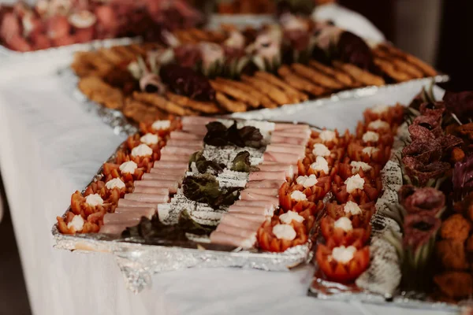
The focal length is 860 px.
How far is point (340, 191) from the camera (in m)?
0.998
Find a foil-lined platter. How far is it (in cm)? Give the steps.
Position in the image: (251, 115)
Edge pixels: (77, 99), (446, 80)
Size in pixels = √((446 - 77)² + (99 - 80)²) = 369 px
Real size ≈ 54.2 cm
Distance from the camera = focal length × real size / size in pixels = 860 × 54.2 / 369 = 126.3 cm
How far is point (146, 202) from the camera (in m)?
1.003
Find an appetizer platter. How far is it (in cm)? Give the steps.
Position in the image: (241, 70)
Edge pixels: (80, 79), (446, 76)
Size in pixels = √((446 - 80)² + (79 - 76)²) = 366 px
Real size ≈ 57.4 cm
Distance from the camera = focal length × real size / size in pixels = 860 × 57.4 / 366 = 134.9 cm
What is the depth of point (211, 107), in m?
1.244
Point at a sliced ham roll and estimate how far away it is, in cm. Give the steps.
Position in the image: (127, 217)
Edge pixels: (103, 220), (154, 213)
Size in pixels = √((154 - 103)² + (220 - 213)²) = 51 px
Real size ≈ 5.8 cm
Distance from the camera = focal length × real size / size in pixels = 860 × 5.8 / 51 = 97.8 cm
